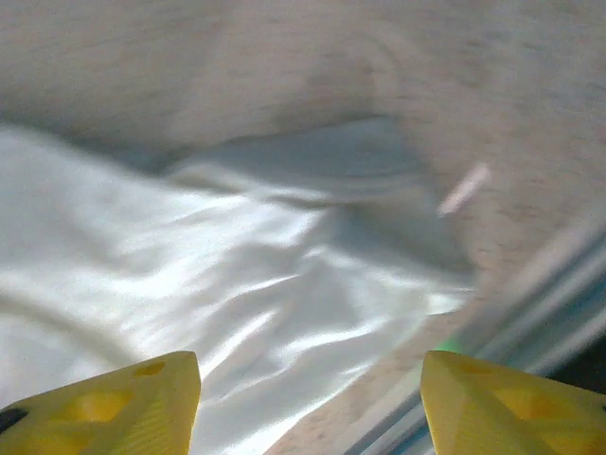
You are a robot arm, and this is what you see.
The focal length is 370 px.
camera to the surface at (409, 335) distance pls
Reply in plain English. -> The distance from the camera to the surface at (409, 335) is 18.4 cm.
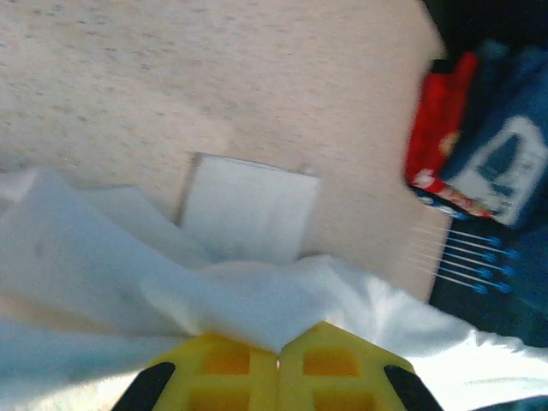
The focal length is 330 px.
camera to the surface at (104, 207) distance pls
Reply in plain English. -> The distance from the camera to the surface at (104, 207) is 21.9 cm.
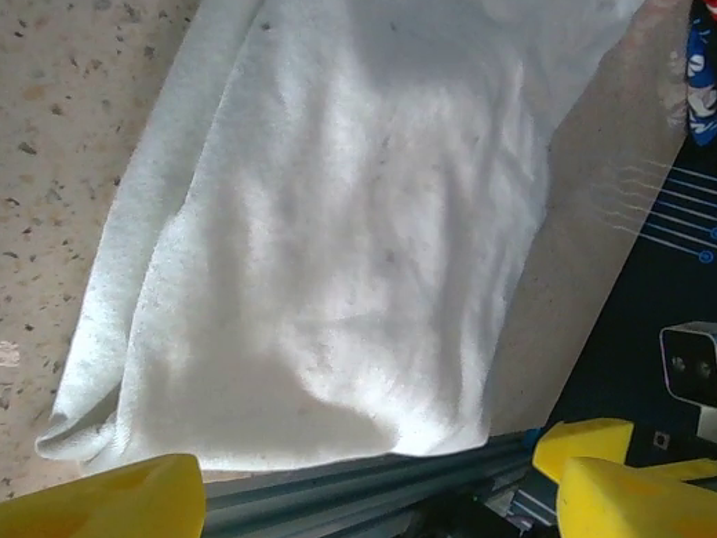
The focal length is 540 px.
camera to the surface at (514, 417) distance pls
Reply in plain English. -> The distance from the camera to the surface at (514, 417) is 59.6 cm.
